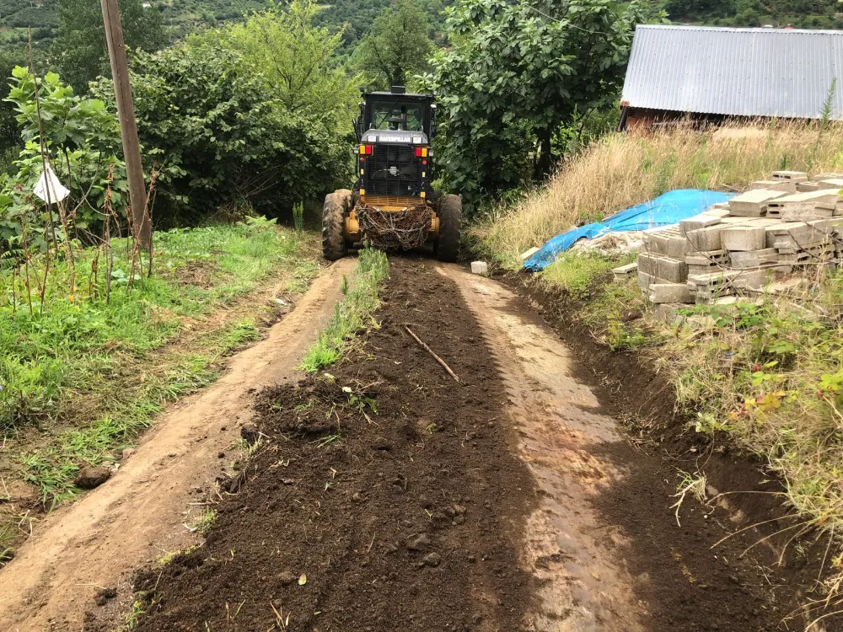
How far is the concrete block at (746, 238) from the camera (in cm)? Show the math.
Edges: (721, 238), (765, 238)
Physical span: about 39.2 cm
Span in the image = 765 - 721 = 44 px
Focal length: about 600 px
Depth = focal length * physical span / span in the image = 600 * 39.2 / 44 = 534.5 cm
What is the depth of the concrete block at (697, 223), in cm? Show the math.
Edges: (679, 231), (719, 216)
Physical span: about 41.4 cm
Span in the image = sqrt((719 - 679)^2 + (231 - 216)^2) = 43 px
Depth = focal length * physical span / span in the image = 600 * 41.4 / 43 = 577.7 cm
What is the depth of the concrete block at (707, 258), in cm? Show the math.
Edges: (685, 258), (728, 257)
Physical span: about 39.4 cm
Span in the image = sqrt((728 - 685)^2 + (258 - 257)^2) = 43 px
Depth = focal length * physical span / span in the image = 600 * 39.4 / 43 = 549.8 cm
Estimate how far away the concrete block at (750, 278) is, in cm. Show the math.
Edges: (732, 282), (772, 279)
Physical span: about 34.7 cm
Span in the image = sqrt((772 - 732)^2 + (282 - 279)^2) = 40 px
Depth = focal length * physical span / span in the image = 600 * 34.7 / 40 = 520.5 cm
